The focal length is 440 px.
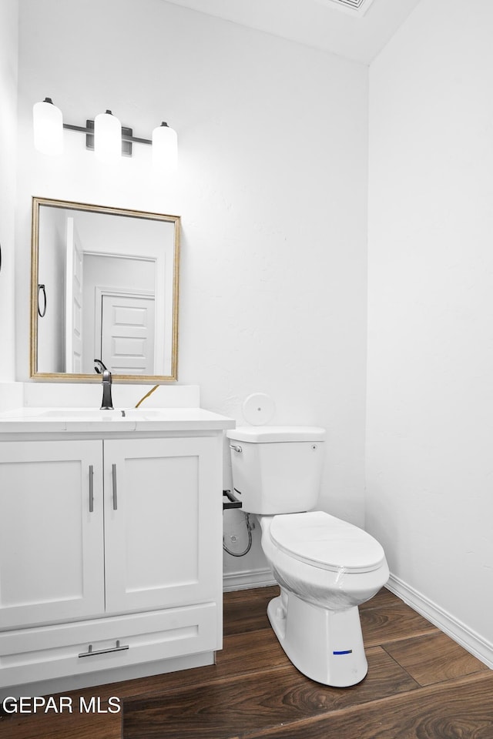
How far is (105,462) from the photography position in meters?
1.32

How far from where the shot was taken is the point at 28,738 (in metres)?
1.16

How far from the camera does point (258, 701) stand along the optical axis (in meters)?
1.30

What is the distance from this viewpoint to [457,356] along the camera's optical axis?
1.65 meters

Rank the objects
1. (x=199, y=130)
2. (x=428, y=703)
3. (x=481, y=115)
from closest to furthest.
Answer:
(x=428, y=703)
(x=481, y=115)
(x=199, y=130)

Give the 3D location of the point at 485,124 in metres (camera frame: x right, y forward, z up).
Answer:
(0.83, 1.54, 0.85)

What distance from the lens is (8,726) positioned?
1200 millimetres

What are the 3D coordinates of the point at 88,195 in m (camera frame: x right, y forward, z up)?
(-0.64, 1.78, 0.70)

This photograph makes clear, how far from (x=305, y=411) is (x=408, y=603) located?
0.92 metres

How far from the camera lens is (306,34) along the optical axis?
204 cm

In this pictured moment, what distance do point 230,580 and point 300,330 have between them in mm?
1177

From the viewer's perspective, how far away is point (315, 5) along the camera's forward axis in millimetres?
1875

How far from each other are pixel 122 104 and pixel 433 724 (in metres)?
2.39

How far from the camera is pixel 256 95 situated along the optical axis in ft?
6.66

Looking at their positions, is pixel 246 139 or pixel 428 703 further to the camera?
pixel 246 139

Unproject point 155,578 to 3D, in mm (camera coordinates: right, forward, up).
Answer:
(-278, 1365, -643)

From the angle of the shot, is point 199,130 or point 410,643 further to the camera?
point 199,130

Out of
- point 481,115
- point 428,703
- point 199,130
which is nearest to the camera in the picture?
point 428,703

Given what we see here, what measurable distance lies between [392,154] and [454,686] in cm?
208

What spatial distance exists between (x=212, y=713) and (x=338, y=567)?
537mm

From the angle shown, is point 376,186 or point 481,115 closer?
point 481,115

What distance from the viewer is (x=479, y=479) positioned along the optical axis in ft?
5.08

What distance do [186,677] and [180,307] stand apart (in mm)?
1349
